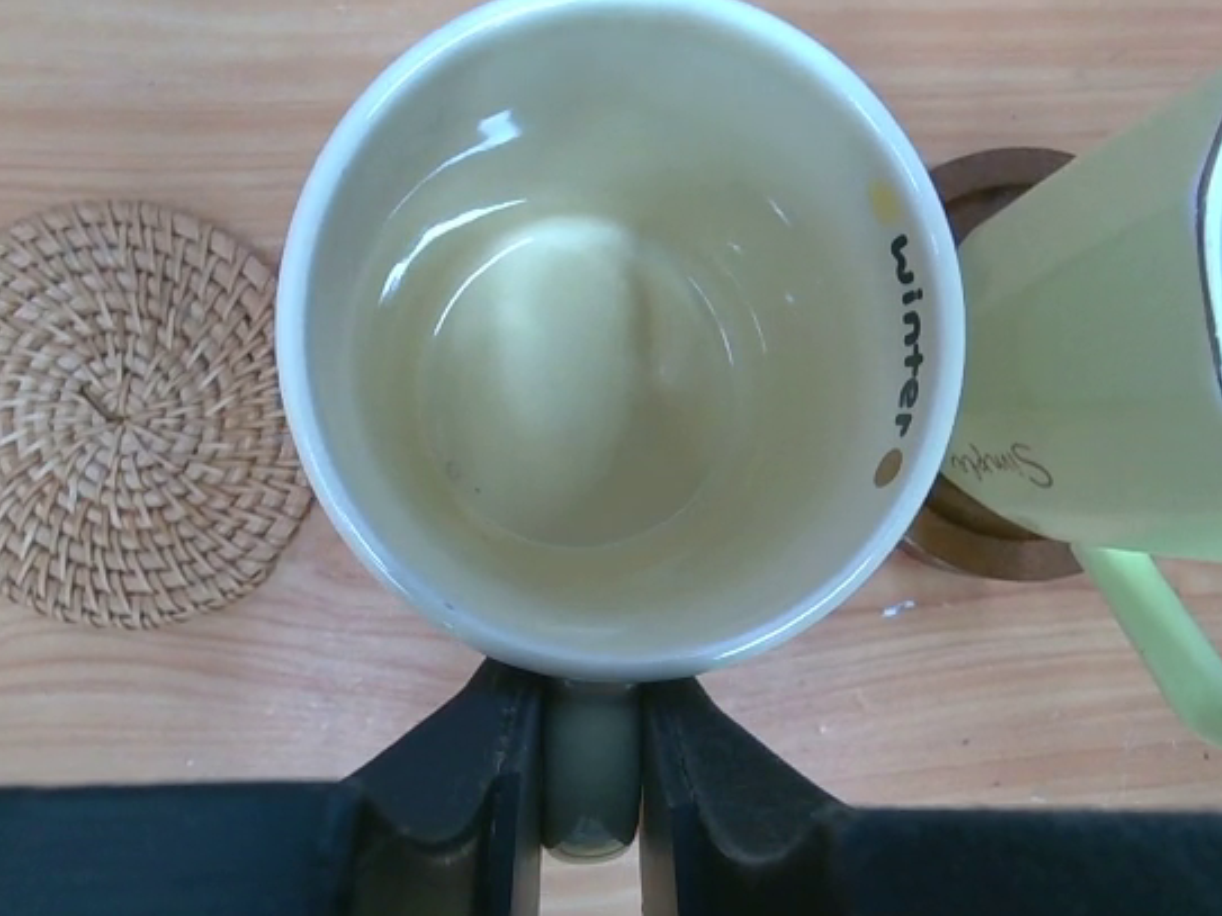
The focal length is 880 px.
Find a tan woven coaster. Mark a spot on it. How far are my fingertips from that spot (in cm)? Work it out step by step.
Where the fingertips would meet: pixel (594, 651), depth ≈ 14.9 cm
Tan woven coaster: pixel (97, 448), depth ≈ 20.5 cm
Ahead = object depth − fingertip depth = 20.5 − 14.9 = 5.6 cm
Right of the fingertips ≈ -11.7 cm
Down from the fingertips ≈ -4.0 cm
Total distance = √(ahead² + right² + down²) = √(5.6² + (-11.7)² + (-4.0)²) = 13.6 cm
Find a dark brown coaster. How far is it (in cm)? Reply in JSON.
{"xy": [957, 534], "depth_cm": 22.1}
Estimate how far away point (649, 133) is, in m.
0.116
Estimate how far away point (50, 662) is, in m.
0.211
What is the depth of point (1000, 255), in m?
0.159
